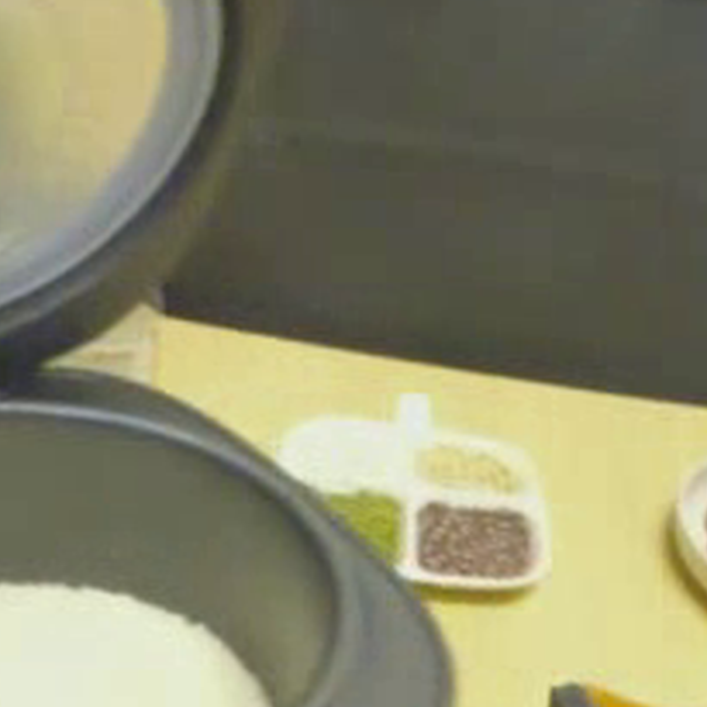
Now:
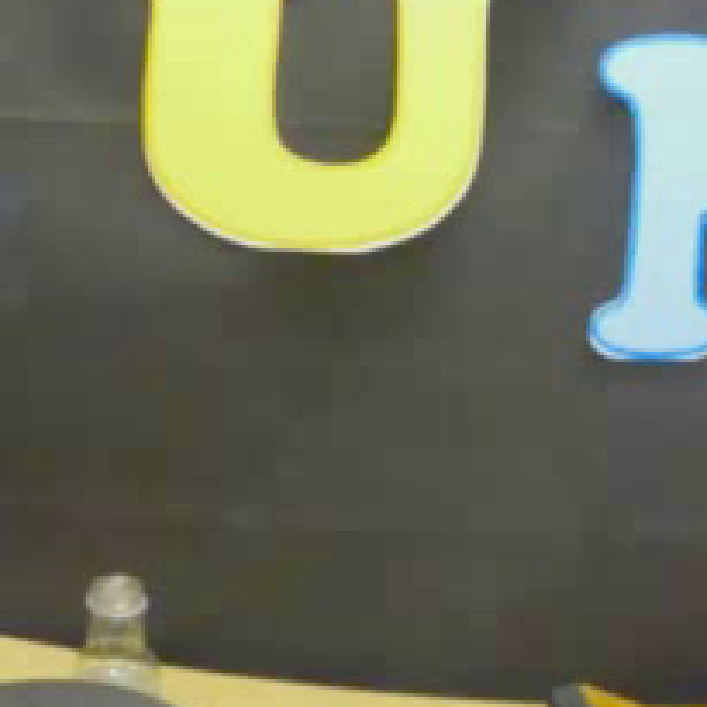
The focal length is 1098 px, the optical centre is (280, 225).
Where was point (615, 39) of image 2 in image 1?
out of view
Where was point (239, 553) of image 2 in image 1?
[260, 170]
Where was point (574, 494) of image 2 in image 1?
[652, 137]
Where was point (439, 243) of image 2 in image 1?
out of view
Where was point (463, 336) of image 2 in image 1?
out of view
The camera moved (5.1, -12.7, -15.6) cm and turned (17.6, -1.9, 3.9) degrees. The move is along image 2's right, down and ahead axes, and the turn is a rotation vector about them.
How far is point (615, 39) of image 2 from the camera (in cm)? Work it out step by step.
In image 1: out of view, so can't triangulate
Depth ≈ 93.5 cm
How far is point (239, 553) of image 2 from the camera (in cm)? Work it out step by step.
In image 1: (260, 170)
Lens distortion: too large to triangulate
Depth ≈ 98.8 cm
